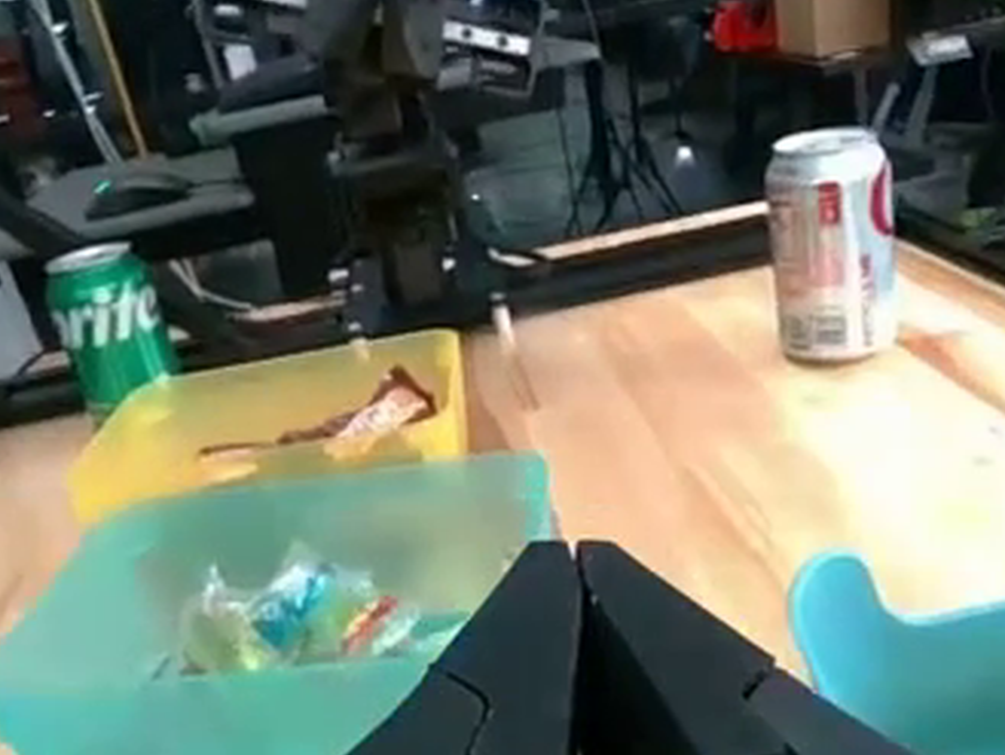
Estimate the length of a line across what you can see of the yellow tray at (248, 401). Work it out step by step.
Real size ≈ 19.7 cm
Edges: (77, 459), (462, 390)
Apparent size = sqrt((462 - 77)^2 + (459 - 390)^2) = 391 px
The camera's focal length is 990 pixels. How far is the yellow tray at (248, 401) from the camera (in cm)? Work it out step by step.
Distance from the camera = focal length * real size / apparent size = 990 * 19.7 / 391 = 49.9 cm
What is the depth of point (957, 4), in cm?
214.1
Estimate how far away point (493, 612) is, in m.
0.084
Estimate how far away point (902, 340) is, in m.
0.582
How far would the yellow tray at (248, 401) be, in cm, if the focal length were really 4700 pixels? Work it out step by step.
Distance from the camera = focal length * real size / apparent size = 4700 * 19.7 / 391 = 236.8 cm
